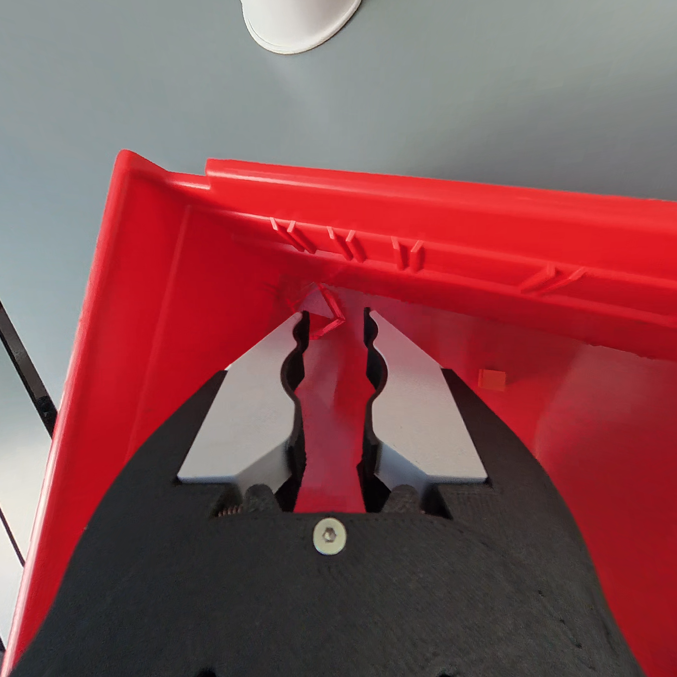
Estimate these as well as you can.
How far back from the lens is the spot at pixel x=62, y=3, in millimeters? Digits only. 249
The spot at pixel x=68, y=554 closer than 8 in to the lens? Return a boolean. True
